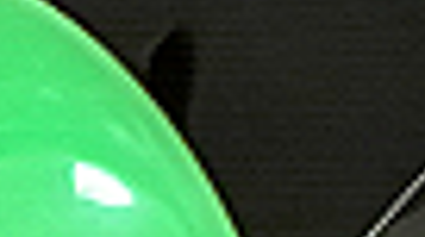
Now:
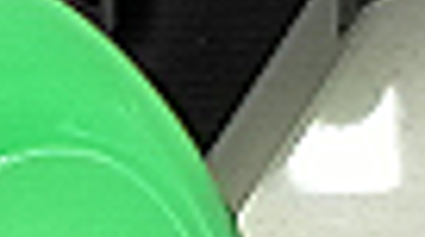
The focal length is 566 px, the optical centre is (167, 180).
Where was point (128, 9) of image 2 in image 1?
out of view
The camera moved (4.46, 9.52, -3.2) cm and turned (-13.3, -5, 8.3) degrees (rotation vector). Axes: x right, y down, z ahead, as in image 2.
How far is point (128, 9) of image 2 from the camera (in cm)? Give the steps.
In image 1: out of view, so can't triangulate
Depth by eye: about 43.3 cm
